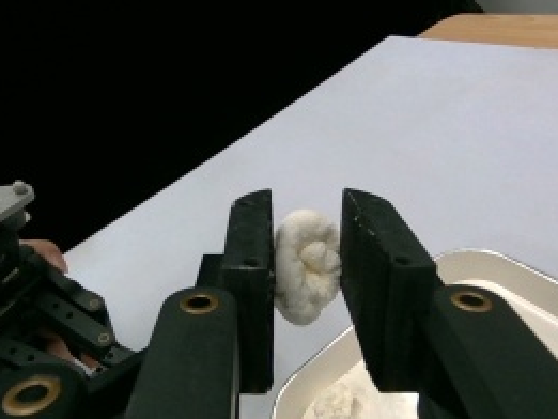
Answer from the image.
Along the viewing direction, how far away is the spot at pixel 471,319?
about 6.5 centimetres

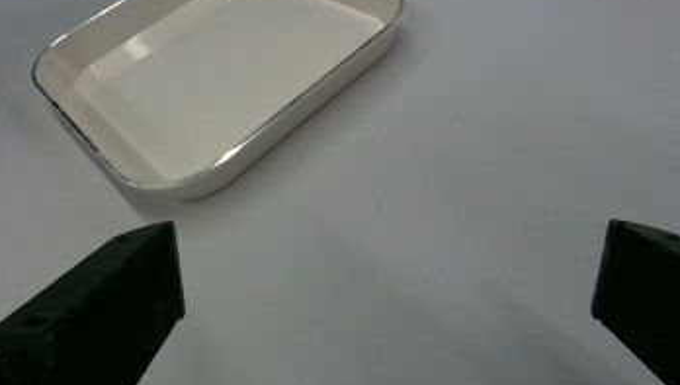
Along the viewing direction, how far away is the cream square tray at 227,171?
about 15.9 centimetres

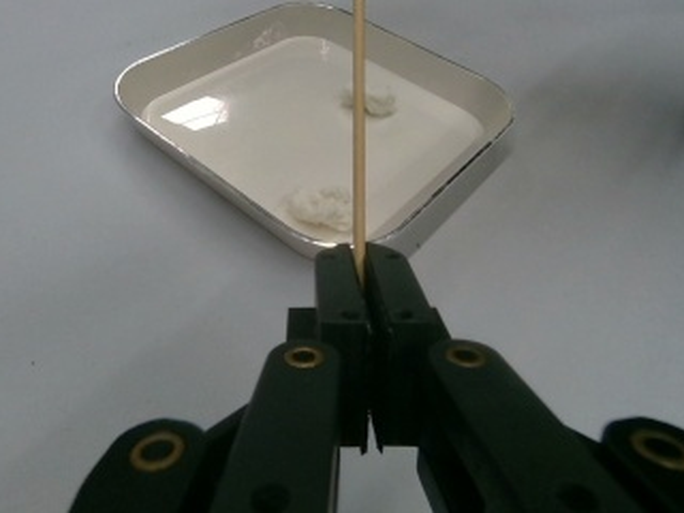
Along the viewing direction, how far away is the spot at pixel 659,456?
about 5.8 centimetres

